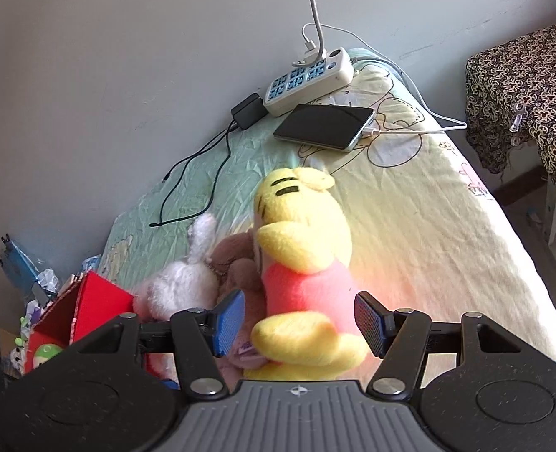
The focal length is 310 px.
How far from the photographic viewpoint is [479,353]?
0.060 metres

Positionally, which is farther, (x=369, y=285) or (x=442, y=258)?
(x=369, y=285)

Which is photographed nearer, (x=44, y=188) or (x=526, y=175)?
(x=44, y=188)

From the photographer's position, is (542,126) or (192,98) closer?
(542,126)

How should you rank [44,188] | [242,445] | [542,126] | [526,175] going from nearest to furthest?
1. [242,445]
2. [542,126]
3. [44,188]
4. [526,175]

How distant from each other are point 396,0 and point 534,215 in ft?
2.761

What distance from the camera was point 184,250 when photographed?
18.91 inches

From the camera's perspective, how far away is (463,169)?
260 millimetres

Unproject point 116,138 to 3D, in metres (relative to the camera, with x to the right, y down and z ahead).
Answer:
(-0.380, -0.201, 0.641)

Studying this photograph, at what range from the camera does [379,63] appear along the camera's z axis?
457 millimetres

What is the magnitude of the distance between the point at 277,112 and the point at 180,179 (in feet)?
0.854

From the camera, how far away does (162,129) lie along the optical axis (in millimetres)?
642

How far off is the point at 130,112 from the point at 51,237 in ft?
1.863

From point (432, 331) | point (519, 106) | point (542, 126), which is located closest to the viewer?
point (432, 331)

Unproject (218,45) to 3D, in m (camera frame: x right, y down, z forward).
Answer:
(-0.121, -0.345, 0.523)

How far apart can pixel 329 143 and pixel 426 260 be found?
21.0 centimetres

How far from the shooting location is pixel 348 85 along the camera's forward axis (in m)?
0.457

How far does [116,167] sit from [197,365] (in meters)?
0.760

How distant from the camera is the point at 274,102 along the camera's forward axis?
51.5 centimetres

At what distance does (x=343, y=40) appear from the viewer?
0.512m

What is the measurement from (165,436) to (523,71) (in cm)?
67.8

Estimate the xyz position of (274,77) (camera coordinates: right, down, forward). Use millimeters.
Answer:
(-10, -299, 580)

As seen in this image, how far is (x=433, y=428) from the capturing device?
41 millimetres
